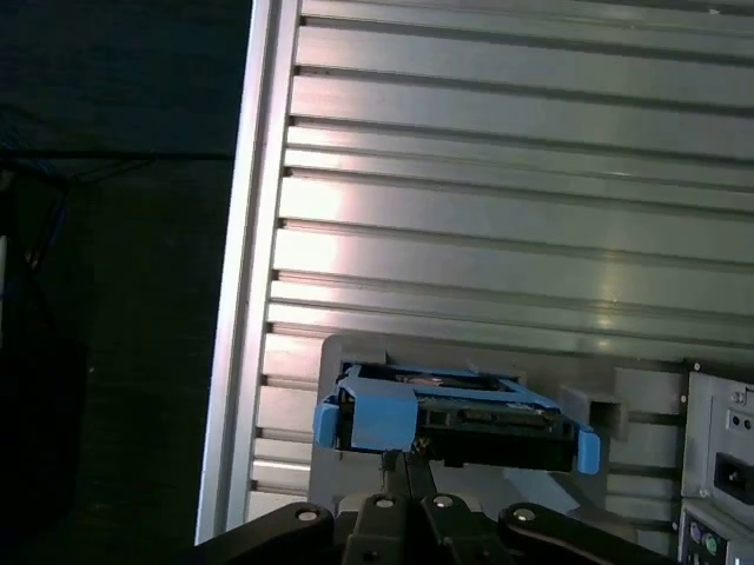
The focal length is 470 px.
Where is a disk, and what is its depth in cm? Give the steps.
Position in the image: (454, 417)
Endpoints: (317, 406), (594, 430)
Apparent span = sqrt((594 - 317)^2 + (430 - 406)^2) = 278 px
True span ≈ 11.4 cm
Distance from the camera = focal length * true span / apparent span = 470 * 11.4 / 278 = 19.3 cm
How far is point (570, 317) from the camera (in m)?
0.349
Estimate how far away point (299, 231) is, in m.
0.354
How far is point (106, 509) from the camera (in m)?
1.136
